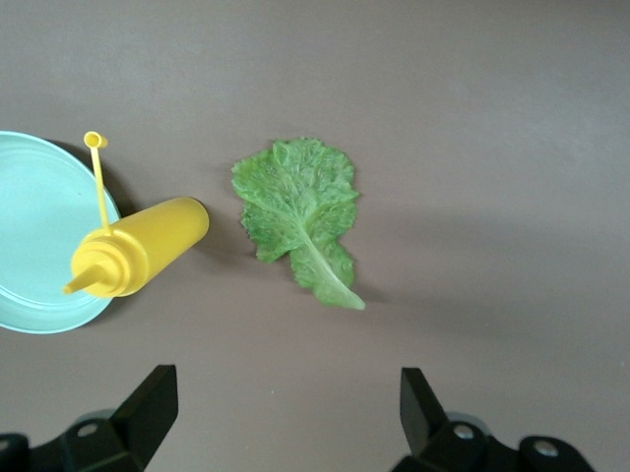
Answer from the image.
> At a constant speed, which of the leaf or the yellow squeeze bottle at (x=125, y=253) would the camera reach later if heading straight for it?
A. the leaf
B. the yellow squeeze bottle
A.
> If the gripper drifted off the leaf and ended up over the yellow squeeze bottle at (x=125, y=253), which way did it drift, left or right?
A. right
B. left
B.
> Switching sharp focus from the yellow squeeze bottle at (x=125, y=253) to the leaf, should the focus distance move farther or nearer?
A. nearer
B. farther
B.
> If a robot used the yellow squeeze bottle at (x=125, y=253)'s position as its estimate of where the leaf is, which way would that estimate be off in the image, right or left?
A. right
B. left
B.
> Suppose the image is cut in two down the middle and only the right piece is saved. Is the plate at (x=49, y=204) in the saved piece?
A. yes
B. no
B.
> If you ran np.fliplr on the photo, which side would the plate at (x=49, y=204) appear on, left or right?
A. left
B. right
B.
